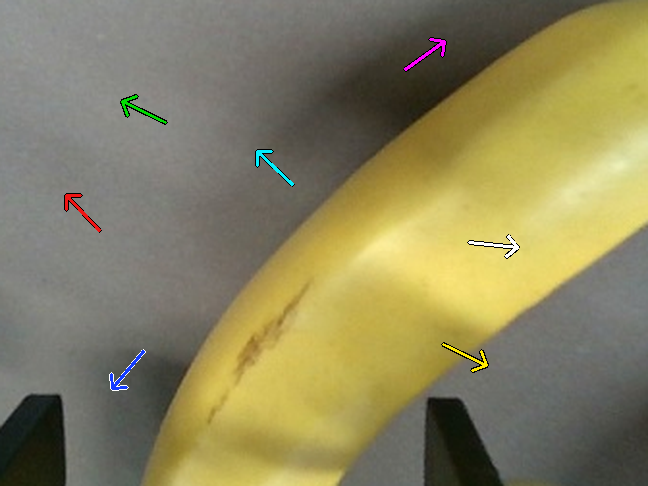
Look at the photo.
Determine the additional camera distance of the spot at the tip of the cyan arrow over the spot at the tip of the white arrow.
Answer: 3.5 cm
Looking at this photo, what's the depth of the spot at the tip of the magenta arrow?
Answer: 14.9 cm
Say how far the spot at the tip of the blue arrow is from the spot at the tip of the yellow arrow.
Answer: 9.0 cm
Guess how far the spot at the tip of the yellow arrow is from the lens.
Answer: 17.9 cm
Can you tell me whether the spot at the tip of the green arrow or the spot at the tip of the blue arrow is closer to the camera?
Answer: The spot at the tip of the green arrow
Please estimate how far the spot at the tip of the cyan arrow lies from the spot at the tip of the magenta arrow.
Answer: 4.5 cm
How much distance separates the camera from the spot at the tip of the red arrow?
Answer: 16.4 cm
